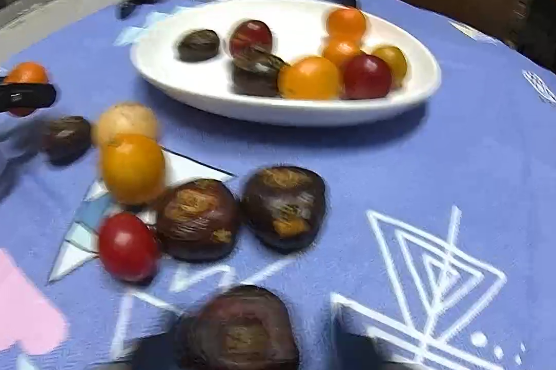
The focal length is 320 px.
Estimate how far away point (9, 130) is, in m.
0.217
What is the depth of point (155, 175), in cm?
14.4
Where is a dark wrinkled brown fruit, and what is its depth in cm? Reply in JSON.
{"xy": [240, 341], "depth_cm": 10.0}
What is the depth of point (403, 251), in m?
0.141
